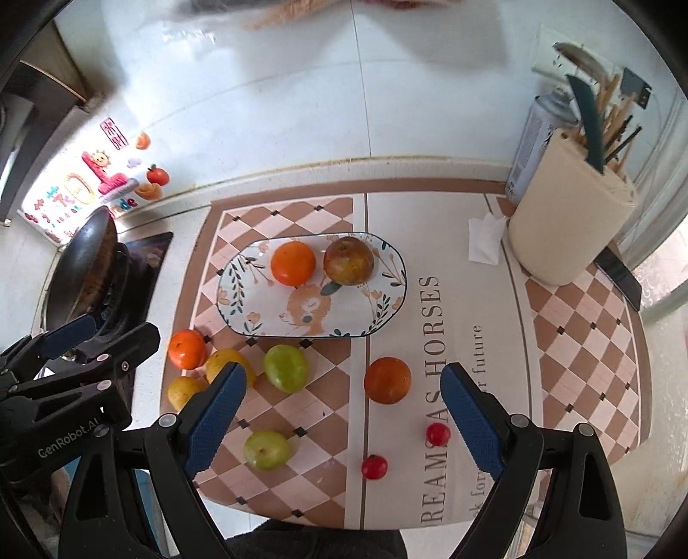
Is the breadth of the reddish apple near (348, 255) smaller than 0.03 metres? no
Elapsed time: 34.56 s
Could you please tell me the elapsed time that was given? 34.56 seconds
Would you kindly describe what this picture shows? Two black robot arms with blue-padded grippers reach over a mat scattered with fruit, with a patterned plate holding two round fruits and a container of utensils nearby.
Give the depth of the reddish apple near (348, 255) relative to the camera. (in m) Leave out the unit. 0.328
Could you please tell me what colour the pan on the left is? The pan on the left is black.
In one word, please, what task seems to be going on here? Sorting
